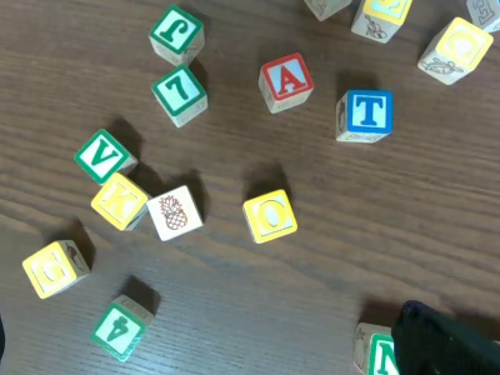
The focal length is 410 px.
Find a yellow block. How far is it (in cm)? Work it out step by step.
Location: (464, 43)
Edges: (445, 30), (482, 55)
Size in pixels = √((482 - 445)² + (55 - 30)²) = 45 px
Actual size ≈ 3.0 cm
Distance = focal length · actual size / size in pixels = 410 · 3.0 / 45 = 27.3 cm
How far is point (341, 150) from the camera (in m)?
0.306
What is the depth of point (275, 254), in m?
0.300
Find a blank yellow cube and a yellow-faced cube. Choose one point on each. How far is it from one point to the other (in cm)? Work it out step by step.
Blank yellow cube: at (56, 268), depth ≈ 28.0 cm
Yellow-faced cube: at (268, 210), depth ≈ 27.5 cm
Gap in the image plane ≈ 15.0 cm
Depth gap = 28.0 - 27.5 = 0.5 cm
Distance = √(gap in the image plane² + depth gap²) = √(15.0² + 0.5²) = 15.0 cm
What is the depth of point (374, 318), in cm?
29.0
